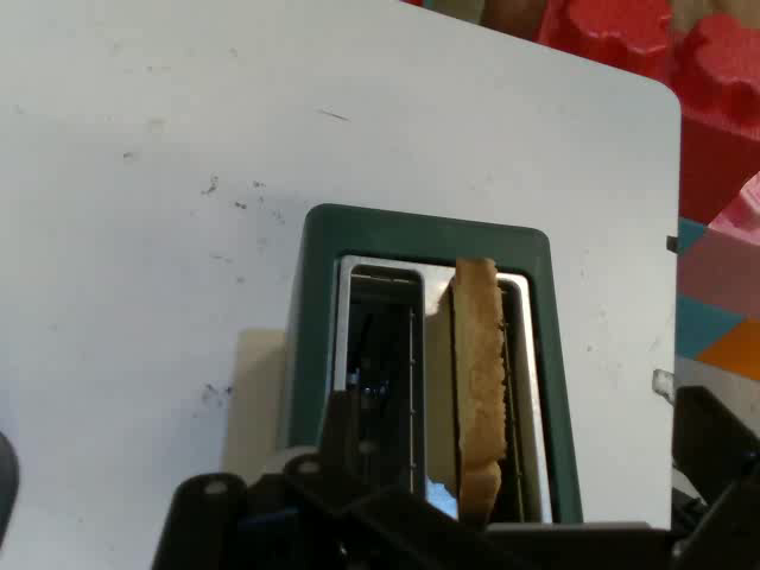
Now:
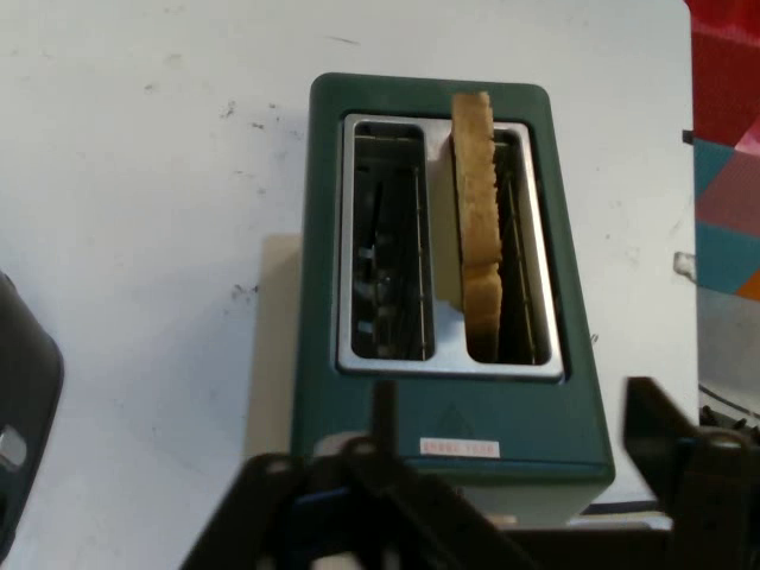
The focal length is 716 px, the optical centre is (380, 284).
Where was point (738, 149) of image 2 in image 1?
[711, 227]
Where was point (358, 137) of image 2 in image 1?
[353, 277]
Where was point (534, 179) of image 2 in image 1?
[533, 339]
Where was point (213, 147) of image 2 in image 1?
[192, 227]
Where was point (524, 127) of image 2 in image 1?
[524, 279]
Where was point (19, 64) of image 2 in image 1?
out of view
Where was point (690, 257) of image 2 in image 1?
[669, 375]
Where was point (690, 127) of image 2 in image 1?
[675, 232]
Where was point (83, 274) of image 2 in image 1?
[45, 366]
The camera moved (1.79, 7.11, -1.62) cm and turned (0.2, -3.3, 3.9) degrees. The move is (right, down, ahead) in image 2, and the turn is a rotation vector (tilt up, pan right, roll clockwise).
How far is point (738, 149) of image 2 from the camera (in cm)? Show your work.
Match in image 1: (711, 227)
Lens distortion: small
Without the rotation = (711, 227) rotated by (-0.2, 3.3, -3.9) degrees = (758, 203)
Disparity in y = 203 − 149 = 54 px
Pixels from centre = 203 − 284 = -81 px
Depth = (focal length × move down − pixels from centre × move ahead) / disparity = (716 × 7.11 − (-81) × (-1.62)) / 54 = (5090.76 − 131.22) / 54 = 4959.54 / 54 = 91.8 cm
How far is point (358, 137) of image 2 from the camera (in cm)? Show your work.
Match in image 1: (353, 277)
Lens distortion: small
Without the rotation = (353, 277) rotated by (-0.2, 3.3, -3.9) degrees = (394, 280)
Disparity in y = 280 − 137 = 143 px
Pixels from centre = 280 − 284 = -4 px
Depth = (focal length × move down − pixels from centre × move ahead) / disparity = (716 × 7.11 − (-4) × (-1.62)) / 143 = (5090.76 − 6.48) / 143 = 5084.28 / 143 = 35.6 cm
